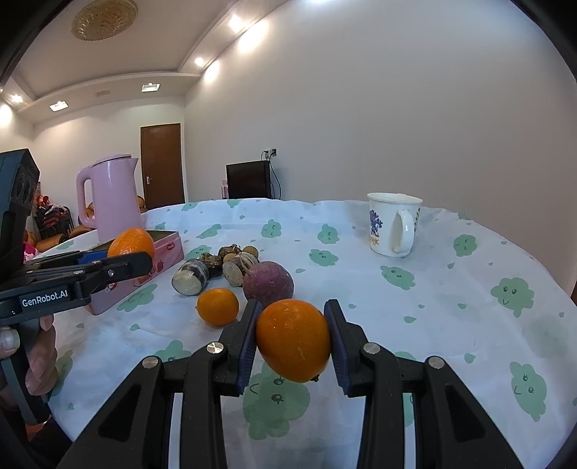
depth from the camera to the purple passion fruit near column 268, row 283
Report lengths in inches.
7.8
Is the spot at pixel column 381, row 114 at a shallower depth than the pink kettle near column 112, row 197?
Nope
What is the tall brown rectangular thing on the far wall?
A door
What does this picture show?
A black gripper reaches over a cloth-covered table with round fruit-like items, a mug and a pitcher-shaped container in a room with pale walls.
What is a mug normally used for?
It is used for drinking hot or cold drinks.
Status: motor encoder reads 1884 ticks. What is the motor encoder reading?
1884 ticks
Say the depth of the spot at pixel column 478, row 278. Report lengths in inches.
8.5
